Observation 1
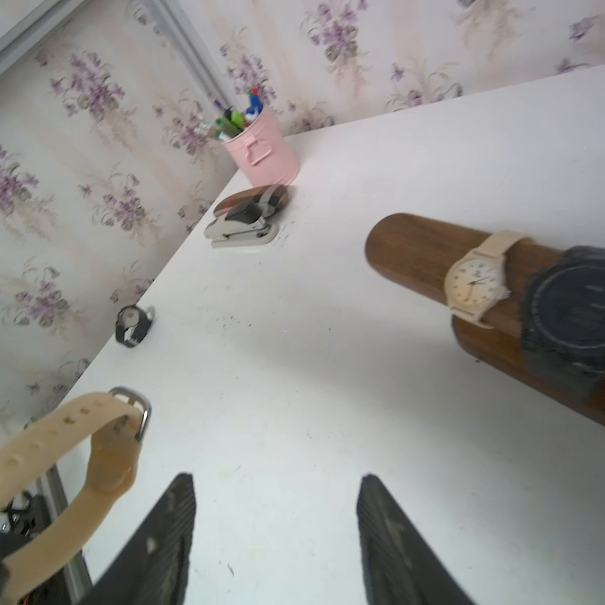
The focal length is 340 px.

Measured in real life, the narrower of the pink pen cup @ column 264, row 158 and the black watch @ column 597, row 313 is the black watch.
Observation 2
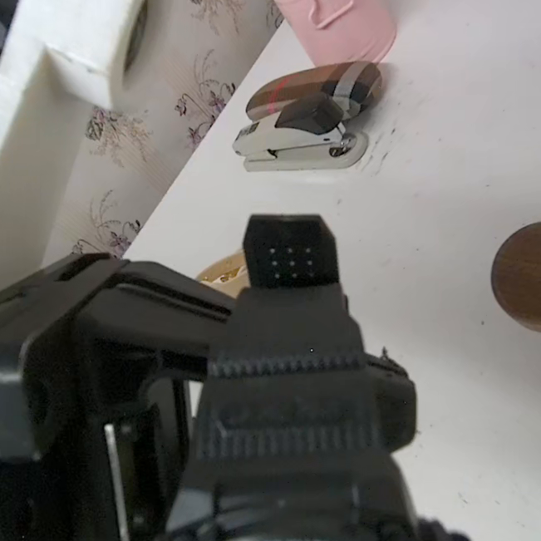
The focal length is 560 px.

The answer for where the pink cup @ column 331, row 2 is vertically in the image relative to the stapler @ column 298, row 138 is up.
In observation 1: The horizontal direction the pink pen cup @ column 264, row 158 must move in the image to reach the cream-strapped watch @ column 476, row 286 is right.
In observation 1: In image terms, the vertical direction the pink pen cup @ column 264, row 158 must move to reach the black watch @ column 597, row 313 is down.
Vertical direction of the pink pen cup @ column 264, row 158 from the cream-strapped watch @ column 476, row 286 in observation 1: up
